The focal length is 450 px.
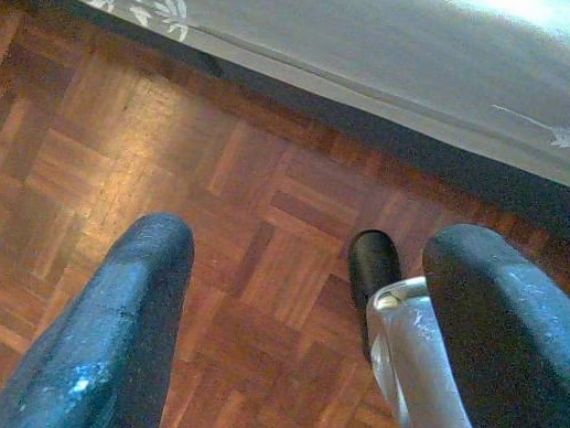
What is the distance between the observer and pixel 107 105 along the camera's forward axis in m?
0.70

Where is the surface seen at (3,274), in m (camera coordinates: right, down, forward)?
(-0.475, 0.102, 0.730)

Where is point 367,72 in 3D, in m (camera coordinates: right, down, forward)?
(0.066, -0.114, 0.355)

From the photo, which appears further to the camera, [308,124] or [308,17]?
[308,124]

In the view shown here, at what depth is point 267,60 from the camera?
0.42 meters

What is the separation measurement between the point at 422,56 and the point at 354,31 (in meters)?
0.05

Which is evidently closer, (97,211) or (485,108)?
(485,108)

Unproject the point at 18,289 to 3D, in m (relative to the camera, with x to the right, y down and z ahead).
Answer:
(-0.448, 0.127, 0.727)

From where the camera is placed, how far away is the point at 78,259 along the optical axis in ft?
2.33

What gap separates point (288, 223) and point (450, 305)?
1.905 ft

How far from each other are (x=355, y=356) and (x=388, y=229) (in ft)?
0.65

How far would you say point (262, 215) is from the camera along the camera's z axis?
2.222 ft

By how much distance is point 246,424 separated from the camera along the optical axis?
0.69 meters

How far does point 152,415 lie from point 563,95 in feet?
0.98

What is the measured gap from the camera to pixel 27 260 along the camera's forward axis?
2.373 feet

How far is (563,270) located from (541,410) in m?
0.68

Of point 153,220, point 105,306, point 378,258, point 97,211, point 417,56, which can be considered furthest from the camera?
point 97,211

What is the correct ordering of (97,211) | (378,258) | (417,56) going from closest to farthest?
(417,56)
(378,258)
(97,211)

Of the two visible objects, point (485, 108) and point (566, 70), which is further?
point (485, 108)

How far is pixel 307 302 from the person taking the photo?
2.203ft

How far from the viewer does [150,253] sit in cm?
7.8

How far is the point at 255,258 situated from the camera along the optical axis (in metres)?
0.68
